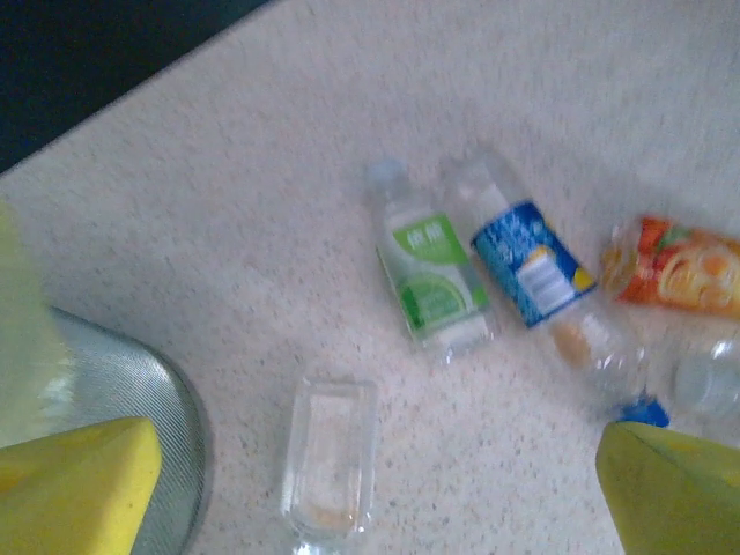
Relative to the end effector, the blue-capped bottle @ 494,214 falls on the right.
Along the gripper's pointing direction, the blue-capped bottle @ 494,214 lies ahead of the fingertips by 9.3 in.
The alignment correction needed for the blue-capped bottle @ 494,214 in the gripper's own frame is 3.2 in right and 1.3 in down.
